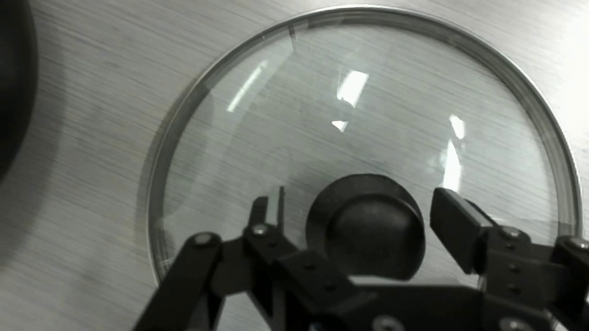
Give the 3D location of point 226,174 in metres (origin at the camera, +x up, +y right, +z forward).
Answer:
(-0.005, -0.044, 0.211)

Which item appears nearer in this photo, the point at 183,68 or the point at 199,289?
the point at 199,289

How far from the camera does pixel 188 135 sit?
21.1 centimetres

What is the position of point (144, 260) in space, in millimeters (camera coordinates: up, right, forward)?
(-59, -96, 215)

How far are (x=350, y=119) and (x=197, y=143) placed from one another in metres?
0.096

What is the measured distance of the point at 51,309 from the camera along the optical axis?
21.7 cm

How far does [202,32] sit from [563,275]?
0.212 metres

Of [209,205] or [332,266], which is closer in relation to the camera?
[332,266]

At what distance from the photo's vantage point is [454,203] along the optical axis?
14.6 centimetres

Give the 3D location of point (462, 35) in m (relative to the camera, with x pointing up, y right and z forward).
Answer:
(0.078, 0.098, 0.199)

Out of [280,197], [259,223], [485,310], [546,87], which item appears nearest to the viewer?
[485,310]

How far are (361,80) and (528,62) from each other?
0.099 meters

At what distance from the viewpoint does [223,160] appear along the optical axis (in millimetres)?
211

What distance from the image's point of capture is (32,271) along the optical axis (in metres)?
0.217

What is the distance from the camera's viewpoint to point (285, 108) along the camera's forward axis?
0.208 m

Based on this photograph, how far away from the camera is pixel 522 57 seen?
201 mm

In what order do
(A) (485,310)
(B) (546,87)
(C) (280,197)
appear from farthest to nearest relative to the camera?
(B) (546,87) > (C) (280,197) > (A) (485,310)

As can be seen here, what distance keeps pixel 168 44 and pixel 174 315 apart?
0.574 feet

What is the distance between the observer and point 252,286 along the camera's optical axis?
0.119 m

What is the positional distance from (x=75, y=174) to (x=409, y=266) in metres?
0.205

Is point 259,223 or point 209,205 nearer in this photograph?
point 259,223

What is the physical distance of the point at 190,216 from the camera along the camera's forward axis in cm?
21.3
